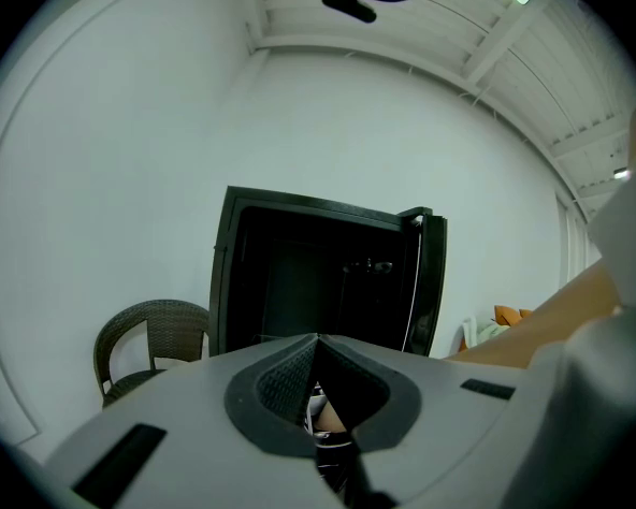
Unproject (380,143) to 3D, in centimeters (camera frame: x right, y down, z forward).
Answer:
(37.6, -66.6, 82.7)

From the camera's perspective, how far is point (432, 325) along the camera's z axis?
237 mm

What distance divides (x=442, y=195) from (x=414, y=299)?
37.15 inches

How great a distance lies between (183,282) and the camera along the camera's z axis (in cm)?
66.6

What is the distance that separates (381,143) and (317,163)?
0.43 metres

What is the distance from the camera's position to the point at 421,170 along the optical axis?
0.84 metres

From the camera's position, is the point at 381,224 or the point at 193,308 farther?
the point at 193,308

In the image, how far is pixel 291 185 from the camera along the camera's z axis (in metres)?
0.77

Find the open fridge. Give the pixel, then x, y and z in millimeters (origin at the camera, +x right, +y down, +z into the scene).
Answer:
(324, 272), at (25, 64, 576)

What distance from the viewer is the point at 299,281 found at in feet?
1.84

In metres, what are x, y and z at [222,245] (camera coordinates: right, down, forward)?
(-0.158, -0.015, 0.246)

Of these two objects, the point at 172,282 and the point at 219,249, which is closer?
the point at 219,249

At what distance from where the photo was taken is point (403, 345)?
0.26m

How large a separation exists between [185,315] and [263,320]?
0.36m

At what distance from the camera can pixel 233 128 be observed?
29.57 inches

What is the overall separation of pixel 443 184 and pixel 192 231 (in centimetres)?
147.2

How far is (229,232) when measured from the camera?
0.818 feet
